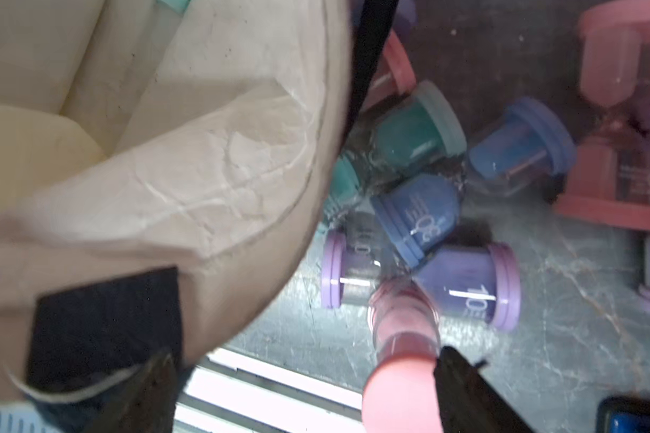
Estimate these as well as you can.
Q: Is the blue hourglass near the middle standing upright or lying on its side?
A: It is lying on its side.
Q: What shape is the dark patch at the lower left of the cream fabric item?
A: The dark patch is roughly square.
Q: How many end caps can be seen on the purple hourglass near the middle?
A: Two
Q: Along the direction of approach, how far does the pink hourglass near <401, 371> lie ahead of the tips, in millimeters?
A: 28mm.
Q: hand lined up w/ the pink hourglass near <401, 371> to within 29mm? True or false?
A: False.
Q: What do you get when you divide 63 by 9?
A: Dividing 63 by 9 gives 7.
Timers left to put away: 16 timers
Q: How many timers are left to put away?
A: 16 timers
